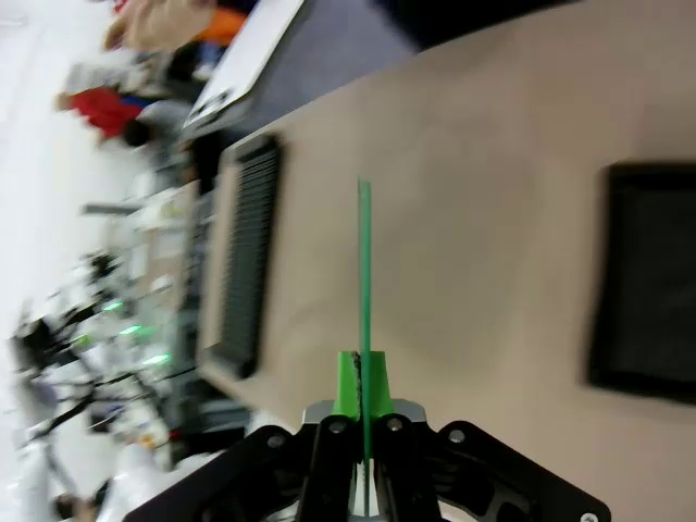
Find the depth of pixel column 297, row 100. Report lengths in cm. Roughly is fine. About 235 cm from the camera.
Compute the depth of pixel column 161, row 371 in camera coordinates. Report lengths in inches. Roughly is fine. Maybe 67 in.
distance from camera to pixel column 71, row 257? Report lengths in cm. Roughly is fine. Roughly 316 cm.
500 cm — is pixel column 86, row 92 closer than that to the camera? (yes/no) yes
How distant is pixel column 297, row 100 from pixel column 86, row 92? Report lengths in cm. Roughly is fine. I get 203 cm.
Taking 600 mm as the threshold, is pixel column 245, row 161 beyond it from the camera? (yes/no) yes
